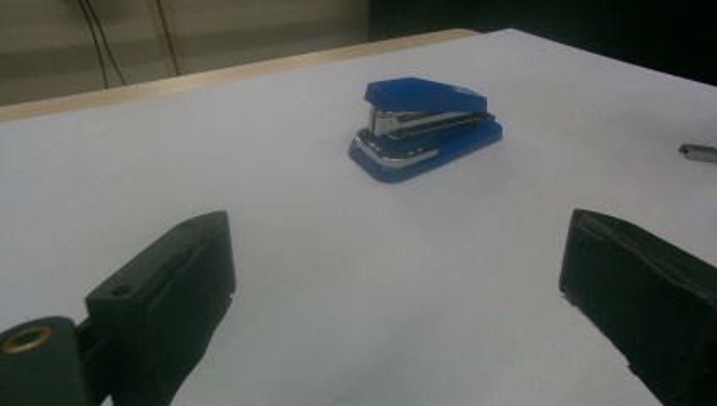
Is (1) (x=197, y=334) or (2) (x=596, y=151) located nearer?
(1) (x=197, y=334)

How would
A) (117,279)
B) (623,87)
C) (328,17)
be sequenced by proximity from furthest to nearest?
(328,17) → (623,87) → (117,279)

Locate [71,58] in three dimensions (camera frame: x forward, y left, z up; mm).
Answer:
(1125, 887, 448)

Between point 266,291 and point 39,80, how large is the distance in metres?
1.36

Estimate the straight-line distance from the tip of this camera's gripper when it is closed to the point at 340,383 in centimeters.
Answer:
8.3

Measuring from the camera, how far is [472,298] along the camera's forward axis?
0.629 ft

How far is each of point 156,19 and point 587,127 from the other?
138.0cm

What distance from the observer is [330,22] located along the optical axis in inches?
65.16

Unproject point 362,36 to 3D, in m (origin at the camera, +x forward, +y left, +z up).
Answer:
(1.803, -0.019, 0.822)

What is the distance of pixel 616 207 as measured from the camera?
25.6cm

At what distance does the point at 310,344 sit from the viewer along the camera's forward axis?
0.17m

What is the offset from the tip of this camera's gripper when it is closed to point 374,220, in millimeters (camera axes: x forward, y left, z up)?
(121, 0, -4)

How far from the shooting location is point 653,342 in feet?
0.20

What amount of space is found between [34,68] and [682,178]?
1506 millimetres

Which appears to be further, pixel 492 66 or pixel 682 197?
pixel 492 66

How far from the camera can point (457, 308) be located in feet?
0.61

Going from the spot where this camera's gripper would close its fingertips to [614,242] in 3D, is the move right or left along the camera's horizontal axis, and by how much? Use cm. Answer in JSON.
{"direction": "right", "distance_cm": 3.9}

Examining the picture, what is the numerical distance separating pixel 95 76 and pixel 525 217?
1.41 meters

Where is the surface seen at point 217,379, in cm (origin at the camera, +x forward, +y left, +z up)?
(15.5, 6.0, -7.5)

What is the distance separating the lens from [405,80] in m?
0.27

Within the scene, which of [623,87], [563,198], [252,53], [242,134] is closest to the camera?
[563,198]

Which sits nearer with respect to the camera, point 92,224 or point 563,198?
point 92,224

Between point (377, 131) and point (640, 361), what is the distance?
0.21 m

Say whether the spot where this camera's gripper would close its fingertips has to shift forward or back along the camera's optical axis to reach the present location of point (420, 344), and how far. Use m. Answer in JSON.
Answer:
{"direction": "forward", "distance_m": 0.058}

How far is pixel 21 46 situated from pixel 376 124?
1315 millimetres

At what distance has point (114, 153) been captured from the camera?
0.28 metres

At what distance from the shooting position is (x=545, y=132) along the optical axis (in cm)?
33.6
